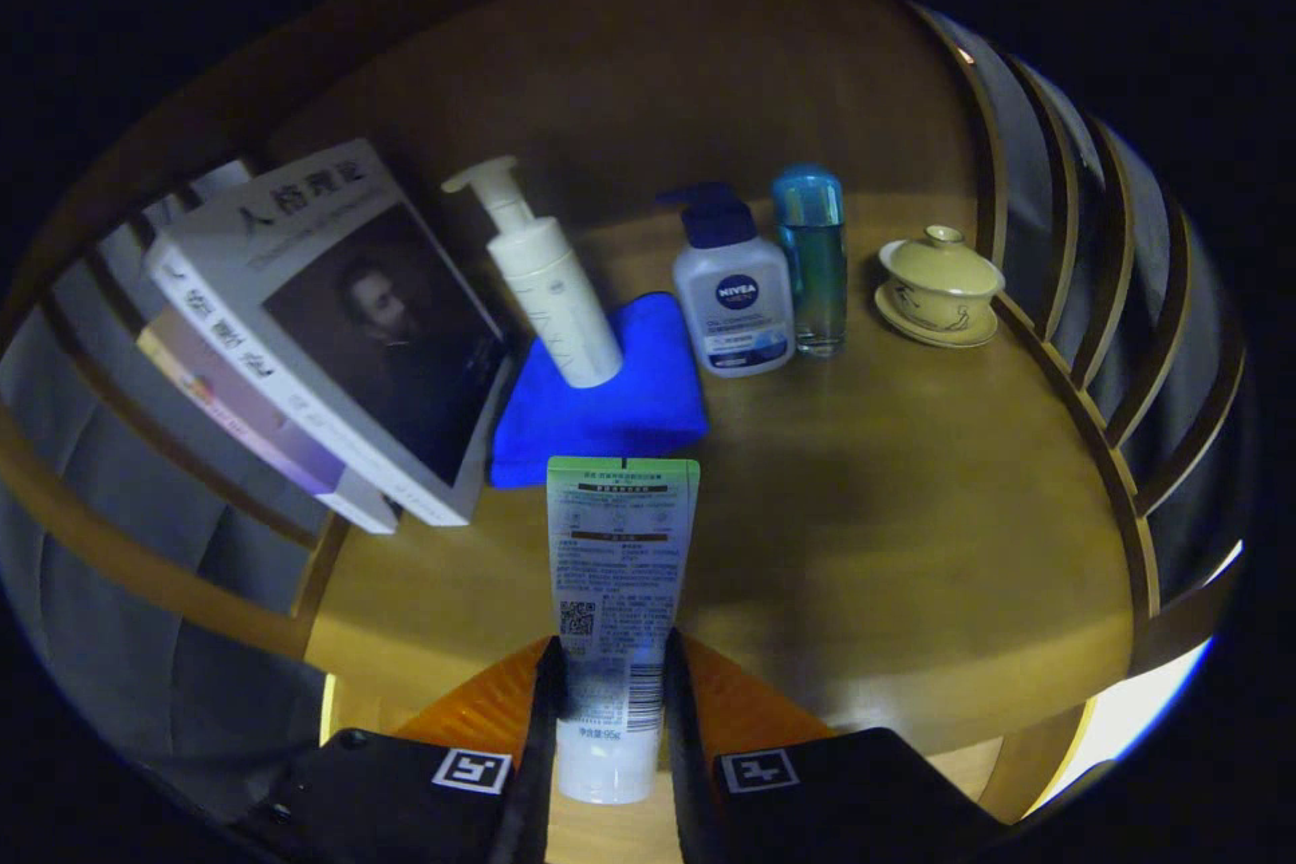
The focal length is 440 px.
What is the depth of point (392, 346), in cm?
21.0
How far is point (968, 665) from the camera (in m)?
0.125
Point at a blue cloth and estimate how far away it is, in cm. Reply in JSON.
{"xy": [627, 418], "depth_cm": 24.8}
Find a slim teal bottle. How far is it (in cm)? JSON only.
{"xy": [806, 186], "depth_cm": 15.0}
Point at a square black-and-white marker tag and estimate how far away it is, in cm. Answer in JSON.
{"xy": [472, 769], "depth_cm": 5.8}
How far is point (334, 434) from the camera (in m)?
0.186
